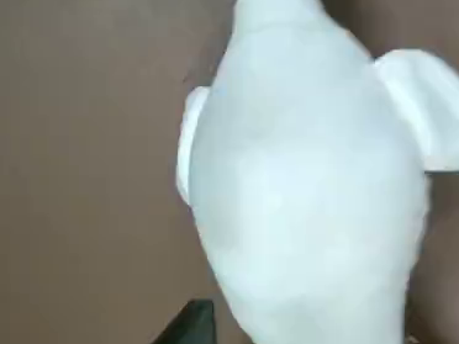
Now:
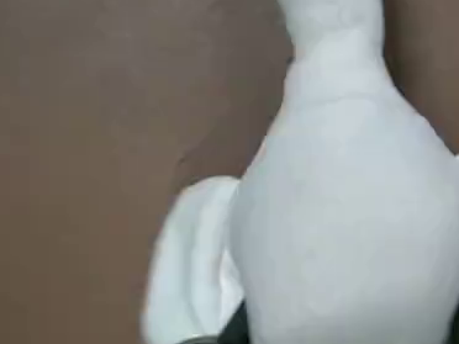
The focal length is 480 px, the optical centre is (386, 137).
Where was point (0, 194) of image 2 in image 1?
[61, 114]
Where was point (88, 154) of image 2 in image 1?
[119, 78]
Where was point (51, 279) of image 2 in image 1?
[106, 174]
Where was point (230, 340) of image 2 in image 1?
on the gripper
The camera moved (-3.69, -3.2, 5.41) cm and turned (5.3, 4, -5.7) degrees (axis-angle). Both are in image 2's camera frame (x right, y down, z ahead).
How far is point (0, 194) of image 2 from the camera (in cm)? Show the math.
Same point in image 1: (61, 114)
Lens distortion: small
Corrected for the turn = (61, 114) rotated by (-5.3, -4, 5.7) degrees = (13, 123)
Shift in y = 123 − 194 = -71 px
Pixels from centre = 123 − 137 = -14 px
Depth = (focal length × move down − pixels from centre × move ahead) ÷ shift = (480 × (-3.2) − (-14) × 5.41) ÷ (-71) = (-1536 − (-75.74)) ÷ (-71) = -1460.26 ÷ (-71) = 20.6 cm
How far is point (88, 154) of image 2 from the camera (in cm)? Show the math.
Same point in image 1: (119, 78)
Lens distortion: small
Corrected for the turn = (119, 78) rotated by (-5.3, -4, 5.7) degrees = (82, 92)
Shift in y = 92 − 154 = -62 px
Pixels from centre = 92 − 137 = -45 px
Depth = (focal length × move down − pixels from centre × move ahead) ÷ shift = (480 × (-3.2) − (-45) × 5.41) ÷ (-62) = (-1536 − (-243.45)) ÷ (-62) = -1292.55 ÷ (-62) = 20.8 cm
